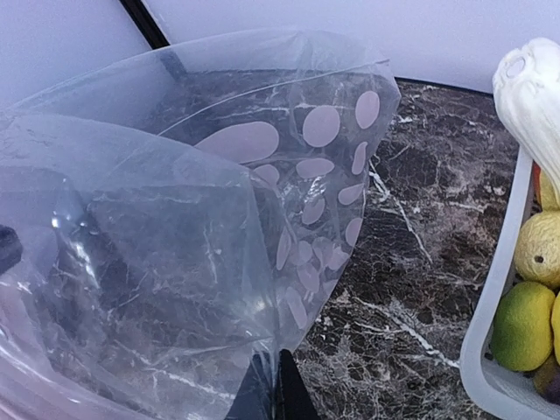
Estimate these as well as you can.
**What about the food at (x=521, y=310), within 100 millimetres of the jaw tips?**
no

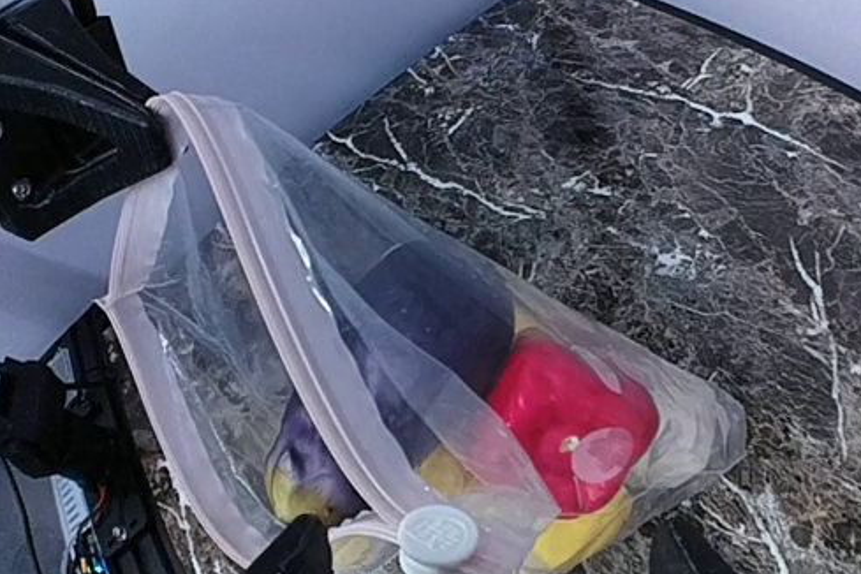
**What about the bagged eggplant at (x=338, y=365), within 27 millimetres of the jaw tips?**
no

